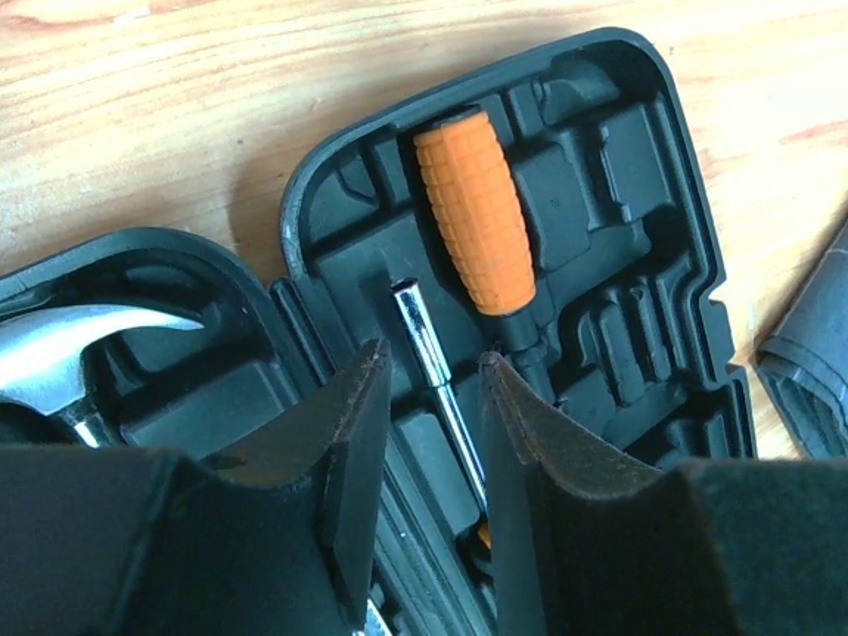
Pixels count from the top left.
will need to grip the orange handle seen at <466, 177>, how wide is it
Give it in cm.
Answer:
about 2.5 cm
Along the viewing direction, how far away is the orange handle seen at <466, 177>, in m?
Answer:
about 0.167 m
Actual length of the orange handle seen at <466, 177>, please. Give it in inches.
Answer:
about 2.4 in
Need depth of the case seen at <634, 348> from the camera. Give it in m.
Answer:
about 0.221 m
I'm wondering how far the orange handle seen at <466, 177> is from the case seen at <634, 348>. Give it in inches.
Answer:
about 4.0 in
